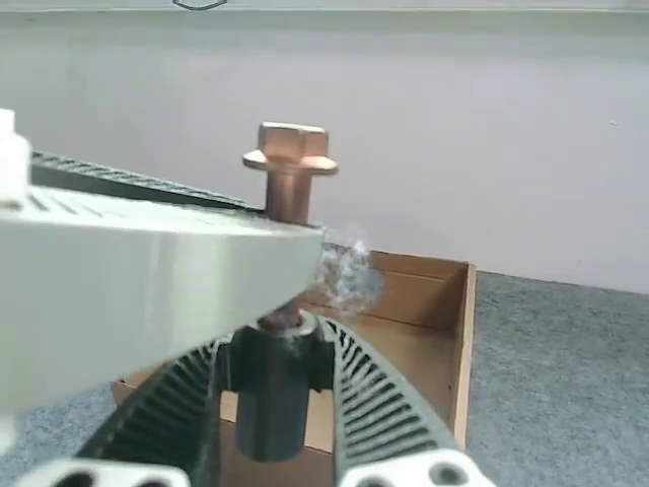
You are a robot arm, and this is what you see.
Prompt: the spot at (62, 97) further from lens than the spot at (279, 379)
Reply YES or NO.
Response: YES

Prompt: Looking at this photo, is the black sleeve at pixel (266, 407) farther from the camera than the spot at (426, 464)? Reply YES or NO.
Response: YES

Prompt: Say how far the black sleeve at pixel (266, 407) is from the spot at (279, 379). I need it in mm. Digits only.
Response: 8

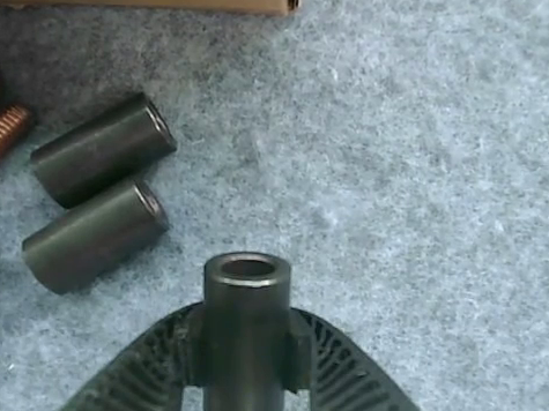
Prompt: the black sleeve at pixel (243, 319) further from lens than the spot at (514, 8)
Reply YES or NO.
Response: NO

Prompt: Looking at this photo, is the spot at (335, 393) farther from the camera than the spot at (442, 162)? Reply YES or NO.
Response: NO

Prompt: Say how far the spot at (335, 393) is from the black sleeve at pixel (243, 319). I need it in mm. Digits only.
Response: 24

